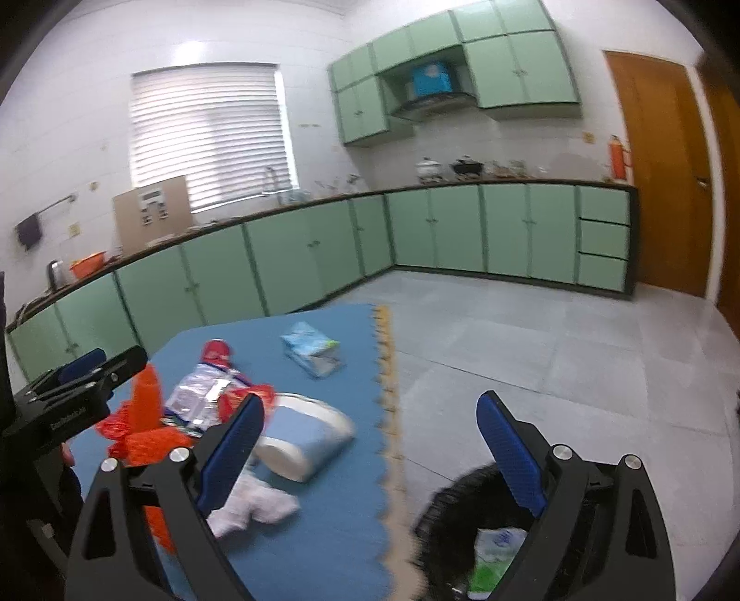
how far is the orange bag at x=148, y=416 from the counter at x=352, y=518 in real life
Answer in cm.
Straight line: 21.7 cm.
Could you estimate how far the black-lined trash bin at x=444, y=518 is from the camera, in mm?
About 341 mm from the camera.
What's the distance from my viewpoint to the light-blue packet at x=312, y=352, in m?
I'd estimate 0.419 m.
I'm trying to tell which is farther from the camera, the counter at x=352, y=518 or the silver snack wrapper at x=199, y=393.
The silver snack wrapper is farther.
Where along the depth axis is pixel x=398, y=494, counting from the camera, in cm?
20.6 cm, roughly.
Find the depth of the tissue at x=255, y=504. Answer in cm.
Depth: 17.5 cm.
